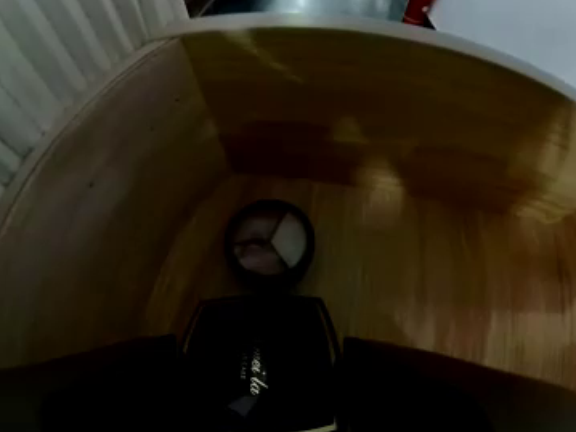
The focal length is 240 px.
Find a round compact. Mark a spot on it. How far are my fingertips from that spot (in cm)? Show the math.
Where the fingertips would meet: pixel (240, 340), depth ≈ 10.7 cm
Round compact: pixel (268, 240), depth ≈ 13.9 cm
Forward = object depth - fingertip depth = 13.9 - 10.7 = 3.2 cm
Right of the fingertips ≈ 1.5 cm
Down from the fingertips ≈ -4.5 cm
Total distance = √(forward² + right² + down²) = √(3.2² + 1.5² + (-4.5)²) = 5.7 cm
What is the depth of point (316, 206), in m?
0.154
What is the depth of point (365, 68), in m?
0.079
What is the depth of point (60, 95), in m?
0.071
